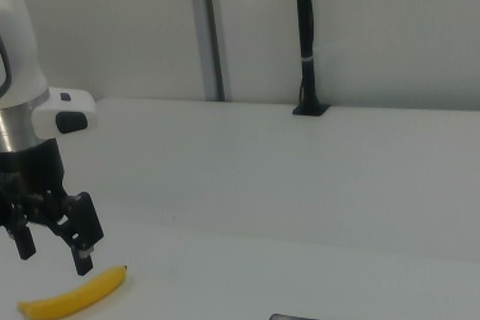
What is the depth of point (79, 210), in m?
0.840
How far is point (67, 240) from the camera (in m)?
0.872
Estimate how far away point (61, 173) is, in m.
0.856
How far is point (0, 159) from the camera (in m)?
0.816
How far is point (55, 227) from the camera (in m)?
0.863
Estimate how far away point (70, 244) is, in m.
0.873
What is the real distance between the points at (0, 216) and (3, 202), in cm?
1.7
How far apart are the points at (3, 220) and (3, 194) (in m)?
0.036
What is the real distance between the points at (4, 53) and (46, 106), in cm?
7.5
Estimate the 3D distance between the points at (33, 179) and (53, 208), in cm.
4.4
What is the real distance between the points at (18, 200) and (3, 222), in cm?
5.9
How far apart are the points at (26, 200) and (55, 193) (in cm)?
4.6
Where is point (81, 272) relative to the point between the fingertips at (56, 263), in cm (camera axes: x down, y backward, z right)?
1.1, 3.4, 3.6
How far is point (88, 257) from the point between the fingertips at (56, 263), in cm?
6.1
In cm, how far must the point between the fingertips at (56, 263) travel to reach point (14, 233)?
6.1
